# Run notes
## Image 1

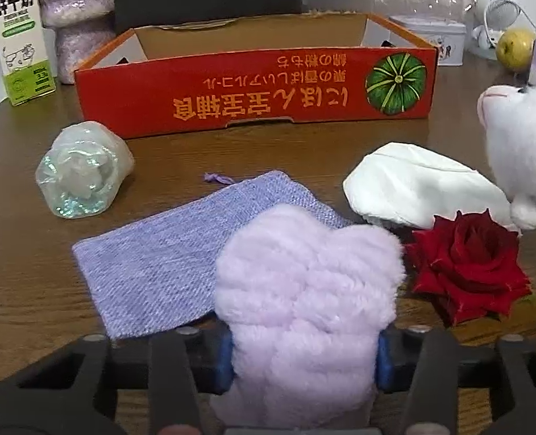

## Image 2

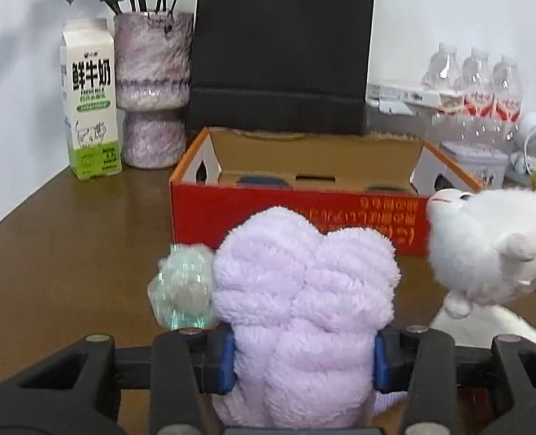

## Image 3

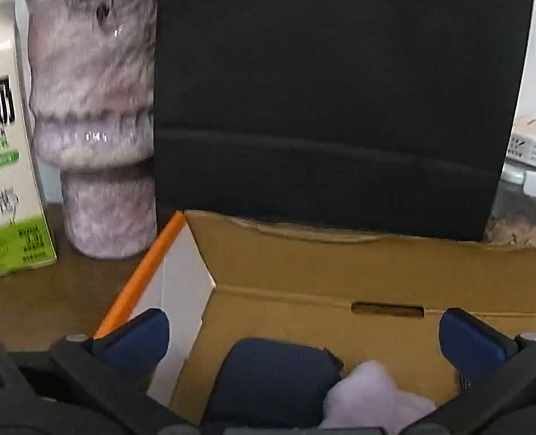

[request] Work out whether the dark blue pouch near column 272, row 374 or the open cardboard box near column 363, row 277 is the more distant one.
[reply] the open cardboard box
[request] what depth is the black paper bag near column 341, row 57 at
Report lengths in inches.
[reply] ~10.1 inches
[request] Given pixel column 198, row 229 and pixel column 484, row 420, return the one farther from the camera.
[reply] pixel column 198, row 229
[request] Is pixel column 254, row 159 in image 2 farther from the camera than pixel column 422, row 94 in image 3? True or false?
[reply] true
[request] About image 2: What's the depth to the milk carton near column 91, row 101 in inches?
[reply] ~22.0 inches
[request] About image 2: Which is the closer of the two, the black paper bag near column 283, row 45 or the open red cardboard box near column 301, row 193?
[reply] the open red cardboard box
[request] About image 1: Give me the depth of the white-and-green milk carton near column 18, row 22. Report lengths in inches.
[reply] ~18.6 inches
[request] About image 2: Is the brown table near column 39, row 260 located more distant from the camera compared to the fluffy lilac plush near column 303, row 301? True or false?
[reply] true
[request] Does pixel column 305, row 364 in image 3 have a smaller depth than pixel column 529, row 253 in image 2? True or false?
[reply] false
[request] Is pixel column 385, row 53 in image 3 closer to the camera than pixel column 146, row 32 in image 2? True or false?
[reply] true
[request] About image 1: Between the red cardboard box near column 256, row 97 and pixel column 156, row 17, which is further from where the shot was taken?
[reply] pixel column 156, row 17
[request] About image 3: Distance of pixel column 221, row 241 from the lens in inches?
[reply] ~12.4 inches
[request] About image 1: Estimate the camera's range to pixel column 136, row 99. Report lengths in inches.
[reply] ~13.8 inches
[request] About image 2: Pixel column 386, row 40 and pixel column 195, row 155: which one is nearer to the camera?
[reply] pixel column 195, row 155
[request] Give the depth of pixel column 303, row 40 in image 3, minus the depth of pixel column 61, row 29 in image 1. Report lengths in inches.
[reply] -10.6 inches
